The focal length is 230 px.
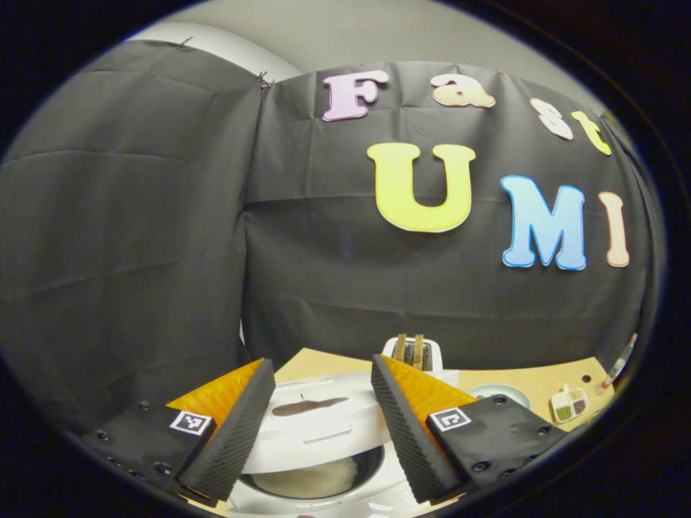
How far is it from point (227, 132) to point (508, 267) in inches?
46.11

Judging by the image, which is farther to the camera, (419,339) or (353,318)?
(353,318)

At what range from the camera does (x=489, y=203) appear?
1.978 feet

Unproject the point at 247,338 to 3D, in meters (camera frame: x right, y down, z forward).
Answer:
(-0.438, 0.416, 0.925)

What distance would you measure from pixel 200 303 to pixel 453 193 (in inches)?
37.18

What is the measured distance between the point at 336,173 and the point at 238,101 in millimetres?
654

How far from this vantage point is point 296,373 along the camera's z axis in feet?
2.03

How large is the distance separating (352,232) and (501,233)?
0.49m

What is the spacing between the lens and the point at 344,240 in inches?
29.81

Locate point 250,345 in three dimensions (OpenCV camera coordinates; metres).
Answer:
(-0.428, 0.457, 0.926)

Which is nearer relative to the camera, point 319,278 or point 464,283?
point 464,283

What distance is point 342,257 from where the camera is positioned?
761mm

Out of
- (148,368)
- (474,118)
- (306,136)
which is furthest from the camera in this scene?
(306,136)

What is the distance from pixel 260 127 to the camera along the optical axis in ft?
2.78

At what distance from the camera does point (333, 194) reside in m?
0.76

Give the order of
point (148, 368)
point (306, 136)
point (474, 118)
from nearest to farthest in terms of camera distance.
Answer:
point (148, 368)
point (474, 118)
point (306, 136)

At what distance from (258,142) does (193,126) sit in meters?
0.32

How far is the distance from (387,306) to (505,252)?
43.5 cm

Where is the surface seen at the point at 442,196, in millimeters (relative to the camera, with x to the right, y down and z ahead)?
(313, -226, 664)

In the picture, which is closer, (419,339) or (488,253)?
(419,339)

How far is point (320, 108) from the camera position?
77.7 cm

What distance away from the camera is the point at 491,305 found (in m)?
0.62

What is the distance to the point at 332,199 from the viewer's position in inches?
30.13
